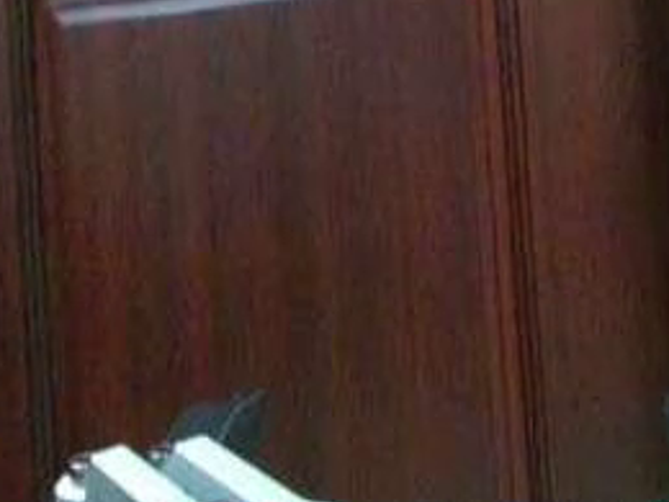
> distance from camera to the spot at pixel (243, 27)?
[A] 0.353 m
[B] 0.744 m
B
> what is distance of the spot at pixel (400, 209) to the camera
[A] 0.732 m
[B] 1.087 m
A
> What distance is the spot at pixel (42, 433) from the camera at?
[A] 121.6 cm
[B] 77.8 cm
B
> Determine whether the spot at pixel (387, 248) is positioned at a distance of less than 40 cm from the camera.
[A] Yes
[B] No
B
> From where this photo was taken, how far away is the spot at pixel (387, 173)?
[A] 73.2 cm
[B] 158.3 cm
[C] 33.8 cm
A
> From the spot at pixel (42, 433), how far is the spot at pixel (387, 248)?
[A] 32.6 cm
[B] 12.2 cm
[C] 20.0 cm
A
